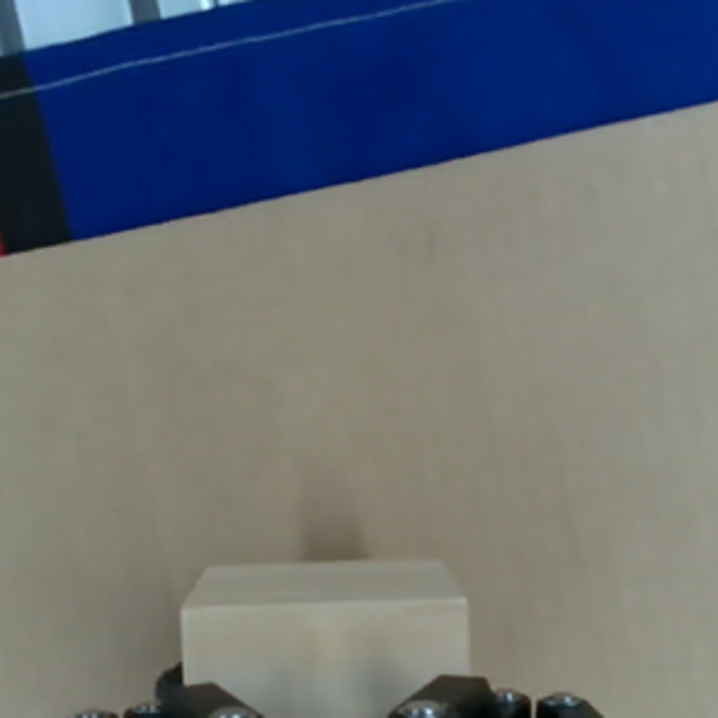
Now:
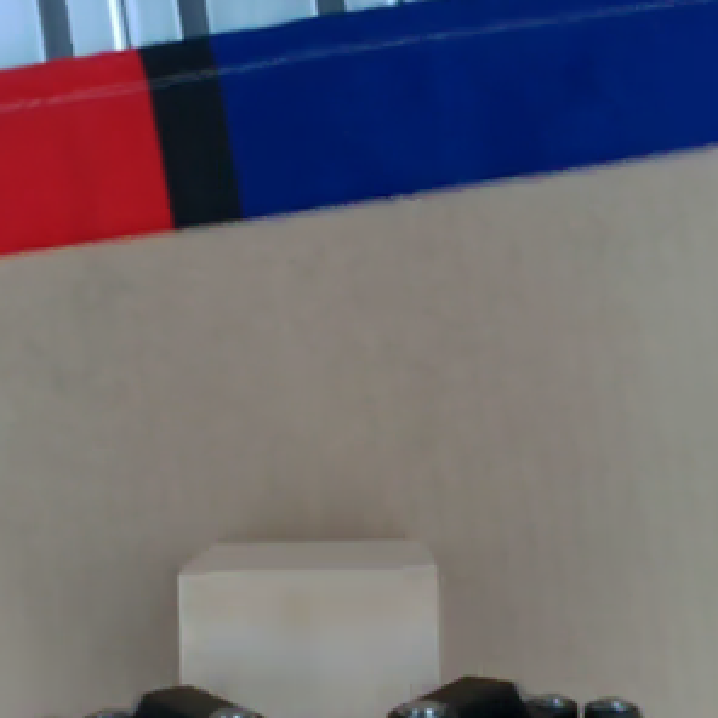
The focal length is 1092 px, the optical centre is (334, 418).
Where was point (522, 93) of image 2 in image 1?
[346, 95]
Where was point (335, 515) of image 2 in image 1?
[183, 531]
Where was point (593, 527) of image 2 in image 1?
[440, 529]
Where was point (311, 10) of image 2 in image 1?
[126, 18]
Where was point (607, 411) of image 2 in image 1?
[448, 412]
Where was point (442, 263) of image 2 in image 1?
[274, 272]
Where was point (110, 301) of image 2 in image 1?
out of view
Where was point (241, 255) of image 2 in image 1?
[71, 276]
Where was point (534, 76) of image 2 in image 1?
[357, 77]
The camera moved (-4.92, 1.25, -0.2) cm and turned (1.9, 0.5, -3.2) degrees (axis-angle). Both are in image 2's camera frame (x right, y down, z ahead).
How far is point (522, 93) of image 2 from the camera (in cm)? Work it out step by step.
Match in image 1: (346, 95)
Lens distortion: small
Corrected for the turn = (346, 95) rotated by (-1.9, -0.5, 3.2) degrees = (353, 135)
Shift in x = 353 - 522 = -169 px
Pixels from centre = 353 - 334 = 19 px
Depth = (focal length * move right - pixels from centre * move ahead) / shift = (1092 * (-4.92) - 19 * (-0.2)) / (-169) = (-5372.64 - (-3.8)) / (-169) = -5368.84 / (-169) = 31.8 cm
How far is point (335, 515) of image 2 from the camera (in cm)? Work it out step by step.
Match in image 1: (183, 531)
Lens distortion: small
Corrected for the turn = (183, 531) rotated by (-1.9, -0.5, 3.2) degrees = (166, 559)
Shift in x = 166 - 335 = -169 px
Pixels from centre = 166 - 334 = -168 px
Depth = (focal length * move right - pixels from centre * move ahead) / shift = (1092 * (-4.92) - (-168) * (-0.2)) / (-169) = (-5372.64 - 33.6) / (-169) = -5406.24 / (-169) = 32.0 cm
